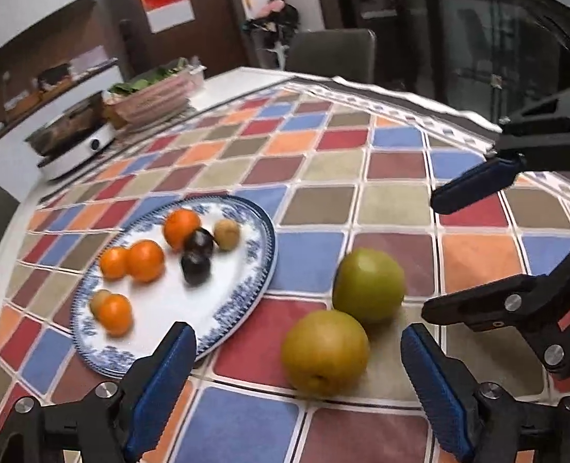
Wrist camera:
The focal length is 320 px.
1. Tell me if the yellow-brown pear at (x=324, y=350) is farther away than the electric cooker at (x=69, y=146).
No
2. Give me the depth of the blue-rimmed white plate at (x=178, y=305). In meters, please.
0.250 m
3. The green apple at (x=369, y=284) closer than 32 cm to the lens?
Yes
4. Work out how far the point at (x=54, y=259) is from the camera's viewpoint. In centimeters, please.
37.5 cm
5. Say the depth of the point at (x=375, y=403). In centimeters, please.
15.8 cm
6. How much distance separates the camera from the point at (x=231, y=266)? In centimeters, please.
26.9 cm
